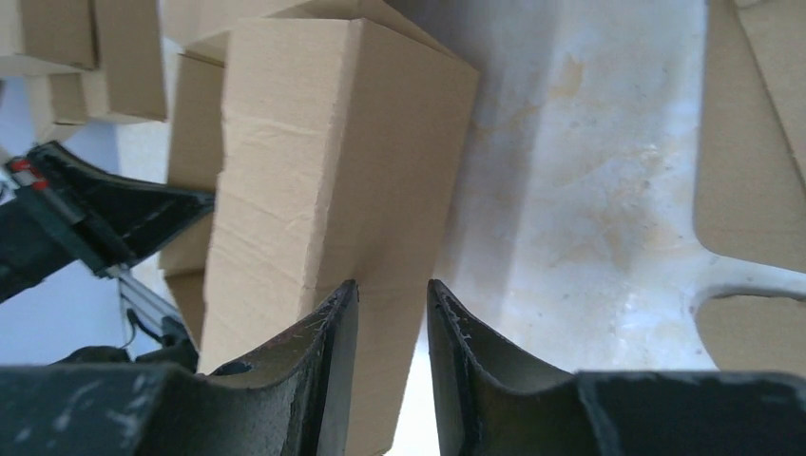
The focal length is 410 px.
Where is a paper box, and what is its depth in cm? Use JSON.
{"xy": [348, 99], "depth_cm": 13.5}
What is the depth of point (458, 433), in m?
0.07
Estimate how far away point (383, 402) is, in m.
0.19
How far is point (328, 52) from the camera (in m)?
0.14
